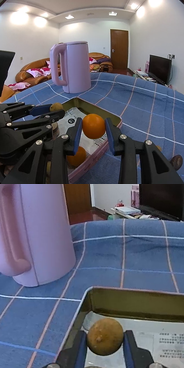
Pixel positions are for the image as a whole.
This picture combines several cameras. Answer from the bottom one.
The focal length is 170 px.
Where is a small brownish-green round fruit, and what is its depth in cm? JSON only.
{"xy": [105, 336], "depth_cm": 10.8}
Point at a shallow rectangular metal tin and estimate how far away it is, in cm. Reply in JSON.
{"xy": [148, 301], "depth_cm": 19.2}
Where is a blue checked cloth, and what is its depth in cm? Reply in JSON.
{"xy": [4, 319], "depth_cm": 21.9}
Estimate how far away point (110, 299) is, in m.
0.20
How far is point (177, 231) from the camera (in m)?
0.32
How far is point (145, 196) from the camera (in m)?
1.75
